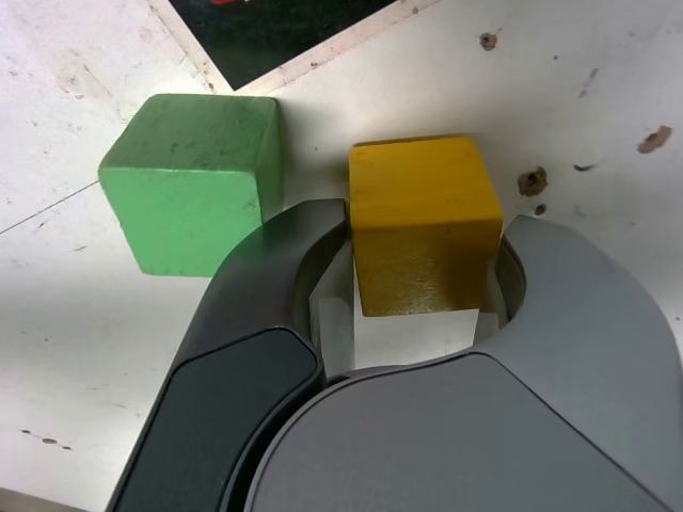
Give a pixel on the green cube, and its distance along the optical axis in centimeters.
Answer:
(192, 181), 10.3 centimeters

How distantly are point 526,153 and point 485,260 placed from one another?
0.170 feet

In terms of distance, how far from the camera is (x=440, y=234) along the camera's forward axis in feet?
0.342

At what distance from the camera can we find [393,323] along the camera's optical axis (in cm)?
21.0

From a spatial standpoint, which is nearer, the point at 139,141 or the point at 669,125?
the point at 139,141

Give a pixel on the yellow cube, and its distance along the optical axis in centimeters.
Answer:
[424,223], 10.2 centimeters

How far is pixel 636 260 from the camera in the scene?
17.4 cm

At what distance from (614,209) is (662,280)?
57 millimetres

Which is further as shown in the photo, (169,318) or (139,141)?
(169,318)

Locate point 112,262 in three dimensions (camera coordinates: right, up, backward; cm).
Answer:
(-9.9, -0.3, -18.1)

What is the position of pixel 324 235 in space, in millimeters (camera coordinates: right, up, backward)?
(-3, 5, -97)

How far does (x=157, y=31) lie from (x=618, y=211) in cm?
16.7

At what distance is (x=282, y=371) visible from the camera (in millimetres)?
68

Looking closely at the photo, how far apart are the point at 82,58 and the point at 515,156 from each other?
5.38 inches

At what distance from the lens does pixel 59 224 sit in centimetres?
16.5

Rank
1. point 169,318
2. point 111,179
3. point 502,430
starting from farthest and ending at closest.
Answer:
point 169,318 > point 111,179 > point 502,430

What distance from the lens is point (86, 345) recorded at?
0.230 meters

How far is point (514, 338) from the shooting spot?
68 millimetres

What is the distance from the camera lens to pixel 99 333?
221 millimetres
